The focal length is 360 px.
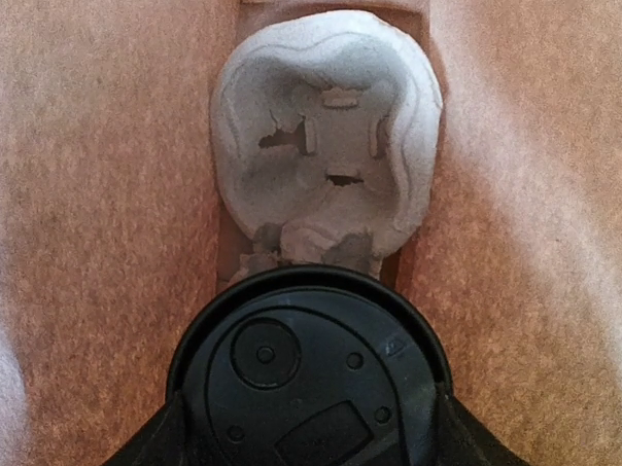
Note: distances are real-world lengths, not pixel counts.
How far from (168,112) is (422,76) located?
101mm

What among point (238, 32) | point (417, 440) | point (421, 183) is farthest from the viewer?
point (238, 32)

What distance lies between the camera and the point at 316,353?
3.29 inches

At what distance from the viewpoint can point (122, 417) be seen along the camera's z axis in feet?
0.292

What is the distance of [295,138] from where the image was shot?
0.539 feet

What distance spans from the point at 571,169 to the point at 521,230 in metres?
0.027

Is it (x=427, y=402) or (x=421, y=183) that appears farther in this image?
(x=421, y=183)

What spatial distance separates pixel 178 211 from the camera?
0.133m

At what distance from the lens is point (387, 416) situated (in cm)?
8.0

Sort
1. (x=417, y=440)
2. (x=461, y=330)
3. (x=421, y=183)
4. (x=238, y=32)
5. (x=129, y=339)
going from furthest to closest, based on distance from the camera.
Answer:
(x=238, y=32) → (x=421, y=183) → (x=461, y=330) → (x=129, y=339) → (x=417, y=440)

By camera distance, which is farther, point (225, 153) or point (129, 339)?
point (225, 153)

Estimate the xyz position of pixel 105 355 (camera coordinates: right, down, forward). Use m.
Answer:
(-0.057, 0.034, 0.083)

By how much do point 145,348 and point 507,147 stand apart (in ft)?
0.453

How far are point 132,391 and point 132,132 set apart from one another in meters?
0.081

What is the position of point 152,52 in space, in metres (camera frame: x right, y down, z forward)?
(-0.050, -0.057, 0.095)

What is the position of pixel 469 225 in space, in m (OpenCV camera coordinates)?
(0.061, -0.003, 0.128)

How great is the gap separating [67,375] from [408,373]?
83 mm

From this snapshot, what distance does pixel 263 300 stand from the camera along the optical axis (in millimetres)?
85

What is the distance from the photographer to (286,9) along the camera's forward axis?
7.13 inches

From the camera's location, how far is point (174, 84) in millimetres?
115

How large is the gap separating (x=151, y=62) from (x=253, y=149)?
7.0cm

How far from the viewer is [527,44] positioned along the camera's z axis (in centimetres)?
8.3

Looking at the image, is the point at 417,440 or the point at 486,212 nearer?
the point at 417,440
